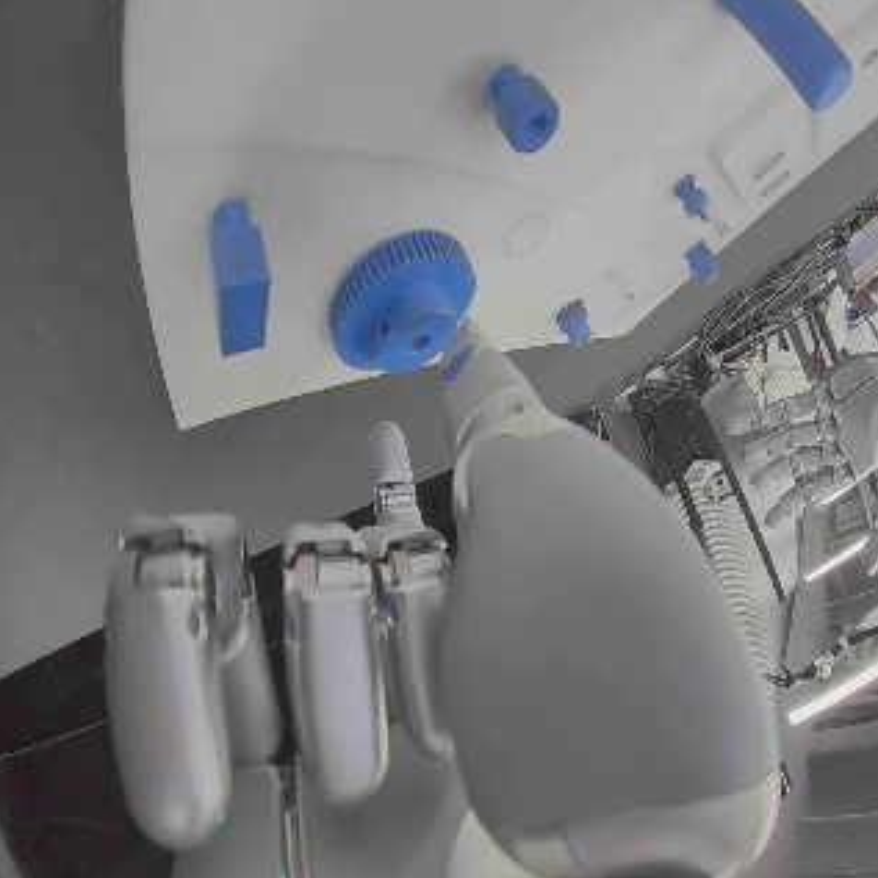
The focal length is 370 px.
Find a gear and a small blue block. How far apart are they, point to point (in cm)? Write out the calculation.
Gear: at (402, 294), depth ≈ 12.5 cm
Small blue block: at (242, 278), depth ≈ 6.7 cm
Difference in the image plane ≈ 3.0 cm
Depth difference = 12.5 - 6.7 = 5.8 cm
Total distance = √(difference in the image plane² + depth difference²) = √(3.0² + 5.8²) = 6.5 cm
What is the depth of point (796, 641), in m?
2.439
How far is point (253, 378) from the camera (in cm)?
13.7
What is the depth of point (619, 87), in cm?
8.4
